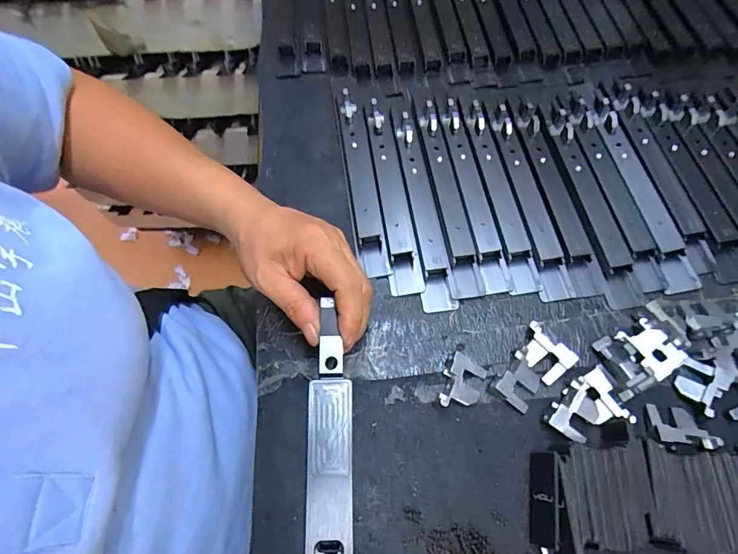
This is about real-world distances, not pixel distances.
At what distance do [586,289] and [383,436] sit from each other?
0.180 m

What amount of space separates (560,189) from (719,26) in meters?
0.315

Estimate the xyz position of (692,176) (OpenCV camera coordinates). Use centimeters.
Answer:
(26.4, -8.2, 34.6)

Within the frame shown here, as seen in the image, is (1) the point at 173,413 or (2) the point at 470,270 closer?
(1) the point at 173,413

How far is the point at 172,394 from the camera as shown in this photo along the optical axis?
28.1cm

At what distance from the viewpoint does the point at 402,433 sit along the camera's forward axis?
269 millimetres

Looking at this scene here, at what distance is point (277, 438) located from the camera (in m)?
0.267

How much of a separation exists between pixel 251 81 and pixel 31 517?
69.4cm

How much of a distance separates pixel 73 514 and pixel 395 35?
0.458 m

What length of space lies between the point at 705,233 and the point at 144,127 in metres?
0.426

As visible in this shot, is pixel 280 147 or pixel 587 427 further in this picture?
pixel 280 147

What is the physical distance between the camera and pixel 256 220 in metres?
0.273

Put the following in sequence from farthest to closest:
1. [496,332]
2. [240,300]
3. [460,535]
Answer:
[240,300] > [496,332] > [460,535]

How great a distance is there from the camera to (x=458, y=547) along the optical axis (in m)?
0.239

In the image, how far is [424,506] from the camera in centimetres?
24.9

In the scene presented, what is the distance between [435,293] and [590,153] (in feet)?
0.599

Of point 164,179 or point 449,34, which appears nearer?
point 164,179

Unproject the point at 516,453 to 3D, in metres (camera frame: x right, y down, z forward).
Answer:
(0.091, 0.109, 0.263)

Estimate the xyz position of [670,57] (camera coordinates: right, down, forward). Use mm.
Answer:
(291, -212, 410)

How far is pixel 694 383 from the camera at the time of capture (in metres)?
0.274

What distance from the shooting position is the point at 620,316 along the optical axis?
0.304 metres

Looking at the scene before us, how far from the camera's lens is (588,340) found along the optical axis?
0.980 feet

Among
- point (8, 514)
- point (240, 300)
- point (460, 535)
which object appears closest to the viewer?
point (8, 514)
